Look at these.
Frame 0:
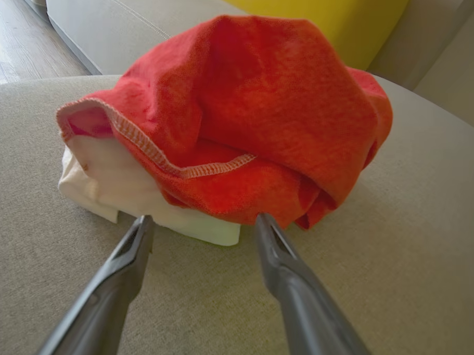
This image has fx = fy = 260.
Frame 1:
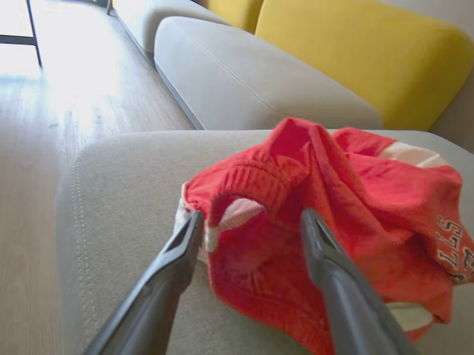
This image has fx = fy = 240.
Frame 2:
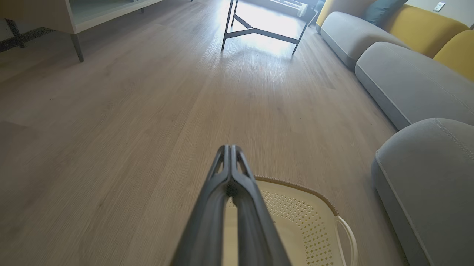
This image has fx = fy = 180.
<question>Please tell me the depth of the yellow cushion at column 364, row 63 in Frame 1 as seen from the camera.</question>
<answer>roughly 865 millimetres</answer>
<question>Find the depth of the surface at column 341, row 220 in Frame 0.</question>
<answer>roughly 220 millimetres</answer>
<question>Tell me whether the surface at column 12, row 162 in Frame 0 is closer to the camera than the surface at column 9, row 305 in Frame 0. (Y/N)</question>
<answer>N</answer>
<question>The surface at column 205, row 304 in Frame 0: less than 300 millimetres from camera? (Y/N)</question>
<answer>Y</answer>
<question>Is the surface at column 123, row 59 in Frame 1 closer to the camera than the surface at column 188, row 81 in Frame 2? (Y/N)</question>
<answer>N</answer>
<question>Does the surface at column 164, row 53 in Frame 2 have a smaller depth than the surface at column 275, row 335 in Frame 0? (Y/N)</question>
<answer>N</answer>
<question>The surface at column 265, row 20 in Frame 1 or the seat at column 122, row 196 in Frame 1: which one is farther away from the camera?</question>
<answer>the surface at column 265, row 20 in Frame 1</answer>
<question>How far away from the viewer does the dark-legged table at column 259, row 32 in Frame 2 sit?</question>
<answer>roughly 1520 millimetres</answer>
